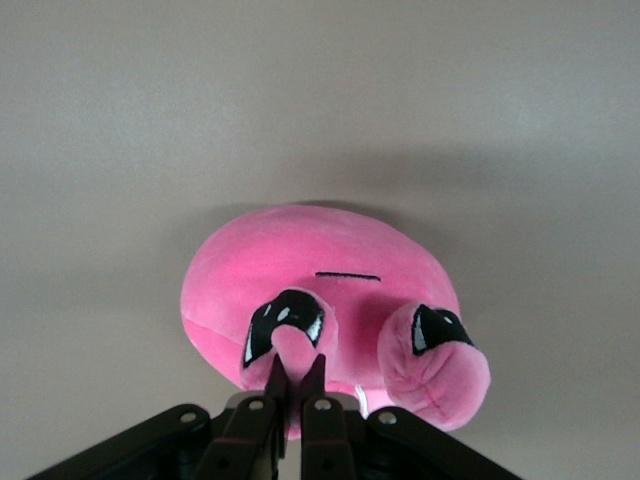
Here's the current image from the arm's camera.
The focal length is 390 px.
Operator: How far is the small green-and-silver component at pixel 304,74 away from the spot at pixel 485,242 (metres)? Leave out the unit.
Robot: no small green-and-silver component visible
Operator: What distance separates the spot at pixel 620,339 from the camera (metres)? Leave out the unit.
Robot: 0.37
Operator: Can you see the pink toy?
Robot: yes
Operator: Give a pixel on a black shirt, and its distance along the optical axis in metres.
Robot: not in frame
